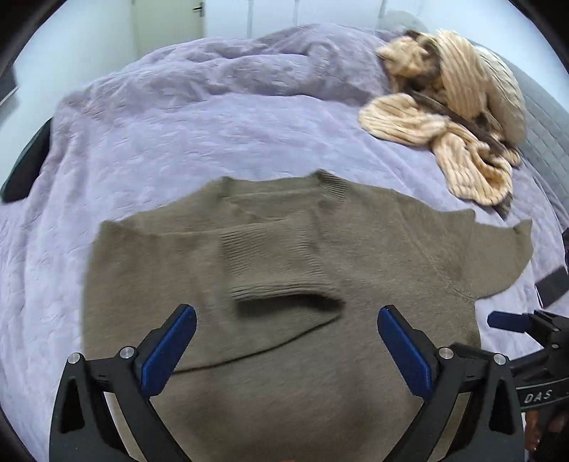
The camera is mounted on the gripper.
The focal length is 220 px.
The camera sees the point at 229,218 at a depth of 9.4 in.
Of the point at 457,209 and the point at 387,240, the one sitting further away is the point at 457,209.
Of the point at 457,139 and the point at 184,220, the more remote from the camera is the point at 457,139.
A straight line from the point at 128,226 to the point at 457,139 would be 27.1 in long.
The distance between the lens and the point at 128,226 is 8.1 in.
By my estimate, the point at 231,83 is 16.4 in from the camera.
Going straight from the point at 229,218 to the point at 387,240 covers 7.5 in.
